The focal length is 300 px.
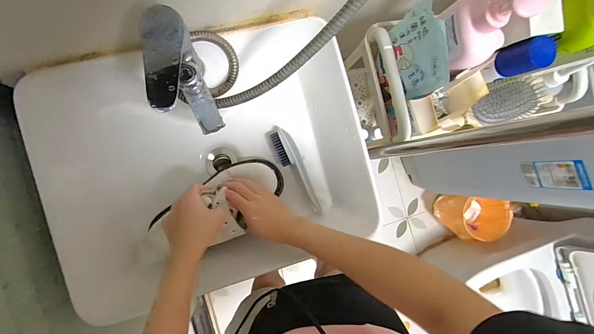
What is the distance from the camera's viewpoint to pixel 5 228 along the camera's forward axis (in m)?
0.374

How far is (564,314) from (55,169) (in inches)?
54.80

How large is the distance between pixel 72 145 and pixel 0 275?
182 mm

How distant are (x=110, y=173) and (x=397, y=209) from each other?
1.126 meters

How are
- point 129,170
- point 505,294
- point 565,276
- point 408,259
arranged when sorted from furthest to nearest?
point 505,294 > point 565,276 > point 129,170 > point 408,259

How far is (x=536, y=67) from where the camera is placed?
0.377 m

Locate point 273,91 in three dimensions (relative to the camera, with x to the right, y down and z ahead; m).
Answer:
(-0.045, -0.141, 0.556)

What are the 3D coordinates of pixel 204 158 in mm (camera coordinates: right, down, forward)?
(-172, -16, 552)

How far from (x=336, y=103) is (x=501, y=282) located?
1115 mm

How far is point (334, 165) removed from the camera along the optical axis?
0.534 meters

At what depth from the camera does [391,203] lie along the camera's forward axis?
4.302ft

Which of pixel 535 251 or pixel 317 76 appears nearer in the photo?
pixel 317 76

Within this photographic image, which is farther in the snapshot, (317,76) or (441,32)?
(317,76)

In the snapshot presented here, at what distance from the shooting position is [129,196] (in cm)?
50.0

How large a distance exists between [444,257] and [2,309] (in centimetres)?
135.3

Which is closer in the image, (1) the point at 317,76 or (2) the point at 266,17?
(2) the point at 266,17

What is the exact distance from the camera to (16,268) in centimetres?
37.4

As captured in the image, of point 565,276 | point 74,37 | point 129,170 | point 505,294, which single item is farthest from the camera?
point 505,294

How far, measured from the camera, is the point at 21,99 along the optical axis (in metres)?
0.389

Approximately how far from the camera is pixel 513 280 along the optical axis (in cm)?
108.0

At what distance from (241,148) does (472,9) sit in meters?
0.405

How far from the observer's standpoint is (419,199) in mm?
1308

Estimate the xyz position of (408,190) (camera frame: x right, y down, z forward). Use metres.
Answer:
(0.483, 0.103, 1.288)
